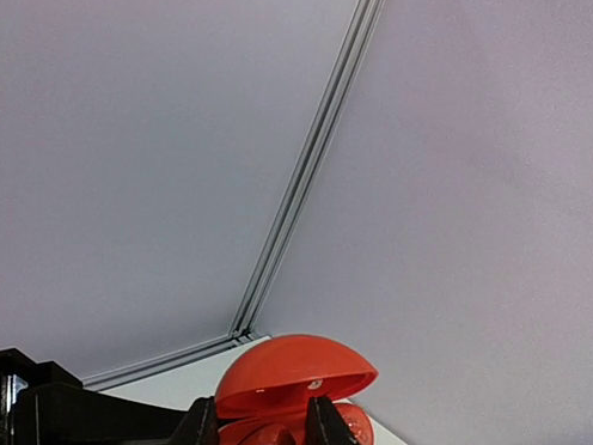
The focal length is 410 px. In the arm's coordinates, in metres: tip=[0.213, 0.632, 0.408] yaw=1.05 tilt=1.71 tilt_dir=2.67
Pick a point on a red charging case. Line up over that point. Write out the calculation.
Red charging case: at (269, 384)
Spot straight below the gripper: (261, 414)
Gap right in the image ≈ -0.001 m
Gap up in the image ≈ 0.000 m
Image right, in the arm's axes = (cos(yaw), sin(yaw)) = (cos(1.05), sin(1.05)) = (0.498, 0.867)
Image up, in the arm's axes = (-sin(yaw), cos(yaw)) = (-0.867, 0.498)
Move = gap right × image right + gap up × image up = -0.001 × (0.498, 0.867) + 0.000 × (-0.867, 0.498) = (0.000, -0.001) m
New position = tip + move = (0.213, 0.632) + (0.000, -0.001) = (0.213, 0.631) m
Distance to move = √(0.000² + (-0.001)²) = 0.001 m
Already lined up (within 0.02 m)? 0.001 < 0.02, so yes
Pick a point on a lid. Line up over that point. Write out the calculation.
Lid: at (287, 370)
Spot straight below the gripper: (261, 414)
Gap right in the image ≈ 0.002 m
Gap up in the image ≈ 0.004 m
Image right, in the arm's axes = (cos(yaw), sin(yaw)) = (cos(1.05), sin(1.05)) = (0.498, 0.867)
Image up, in the arm's axes = (-sin(yaw), cos(yaw)) = (-0.867, 0.498)
Move = gap right × image right + gap up × image up = 0.002 × (0.498, 0.867) + 0.004 × (-0.867, 0.498) = (-0.002, 0.004) m
New position = tip + move = (0.213, 0.632) + (-0.002, 0.004) = (0.211, 0.636) m
Distance to move = √((-0.002)² + 0.004²) = 0.004 m
Already lined up (within 0.02 m)? 0.004 < 0.02, so yes
